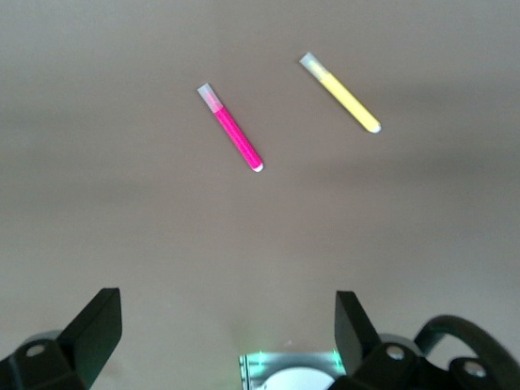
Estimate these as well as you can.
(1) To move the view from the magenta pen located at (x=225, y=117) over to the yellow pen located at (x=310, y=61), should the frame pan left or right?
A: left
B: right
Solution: B
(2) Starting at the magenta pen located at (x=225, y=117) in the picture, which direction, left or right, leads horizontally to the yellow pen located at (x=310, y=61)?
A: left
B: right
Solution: B
